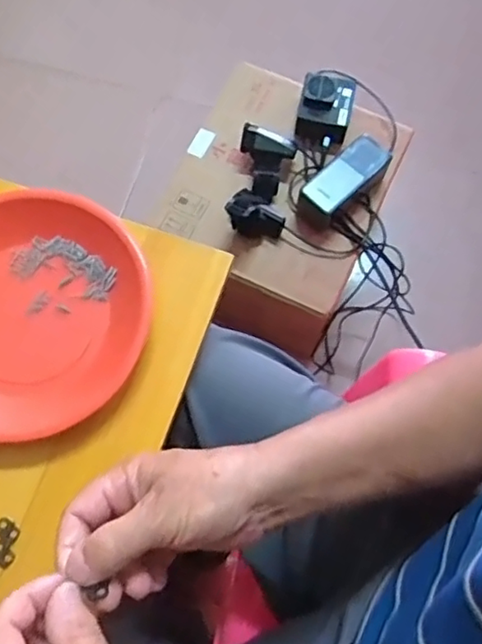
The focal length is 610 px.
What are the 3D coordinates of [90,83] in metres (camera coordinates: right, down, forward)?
(-0.315, -0.499, 1.247)

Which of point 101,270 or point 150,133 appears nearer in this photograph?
point 101,270

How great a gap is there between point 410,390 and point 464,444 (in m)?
0.050

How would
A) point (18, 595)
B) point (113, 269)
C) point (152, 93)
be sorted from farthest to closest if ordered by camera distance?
point (152, 93), point (113, 269), point (18, 595)

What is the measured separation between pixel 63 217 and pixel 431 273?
65.1 centimetres

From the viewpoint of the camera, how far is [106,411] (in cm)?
47.6

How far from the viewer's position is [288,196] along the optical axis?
0.822 meters

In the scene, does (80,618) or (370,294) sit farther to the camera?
(370,294)

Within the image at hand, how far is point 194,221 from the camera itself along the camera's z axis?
31.68 inches

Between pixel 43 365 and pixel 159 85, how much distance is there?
32.96 inches

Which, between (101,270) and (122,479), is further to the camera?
(101,270)

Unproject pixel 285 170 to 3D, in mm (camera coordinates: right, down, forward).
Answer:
(60, -208, 827)

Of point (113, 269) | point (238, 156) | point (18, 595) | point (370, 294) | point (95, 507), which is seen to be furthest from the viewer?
point (370, 294)

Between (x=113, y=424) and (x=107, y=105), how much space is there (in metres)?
0.958

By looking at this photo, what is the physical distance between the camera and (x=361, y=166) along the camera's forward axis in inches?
30.26

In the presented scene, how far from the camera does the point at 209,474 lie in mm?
358

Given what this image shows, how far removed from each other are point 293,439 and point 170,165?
1.029 m

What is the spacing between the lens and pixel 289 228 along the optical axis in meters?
0.798

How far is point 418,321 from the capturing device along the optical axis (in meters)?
0.961

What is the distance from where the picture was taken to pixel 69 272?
498 mm

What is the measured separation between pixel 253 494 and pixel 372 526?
0.609 feet

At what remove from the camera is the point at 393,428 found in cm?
39.3

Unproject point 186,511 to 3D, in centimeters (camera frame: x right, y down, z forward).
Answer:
(-3.1, 10.6, 35.1)
